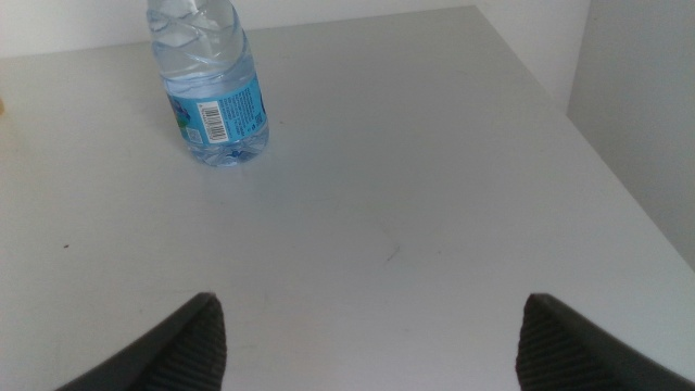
> how far sideways is the bottle near (201,52) from the tool tip
Tell me briefly.
It comes to 104 mm to the left.
> Along the gripper frame's vertical axis, how far is the bottle near (201,52) from where the gripper points? Tell me briefly.
The bottle near (201,52) is 49 mm up.
> In gripper-forward terms, how far away is the bottle near (201,52) from the tips? Tell me briefly.
The bottle near (201,52) is 240 mm ahead.
